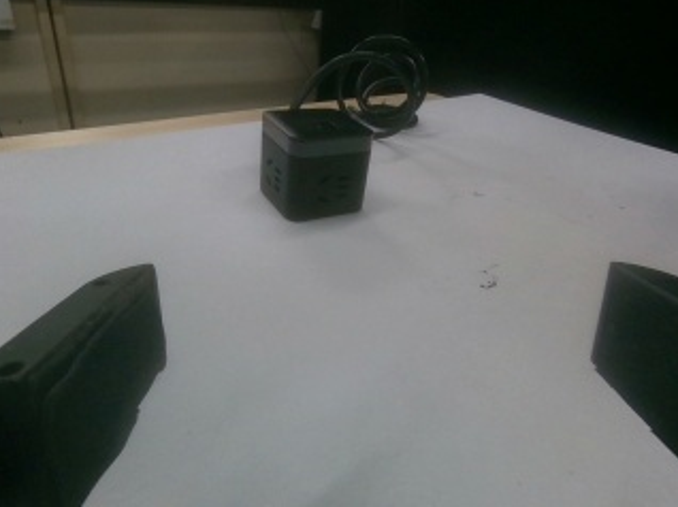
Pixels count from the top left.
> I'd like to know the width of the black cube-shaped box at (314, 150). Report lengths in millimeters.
71 millimeters.
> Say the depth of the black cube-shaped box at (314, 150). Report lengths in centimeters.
28.1 centimeters.
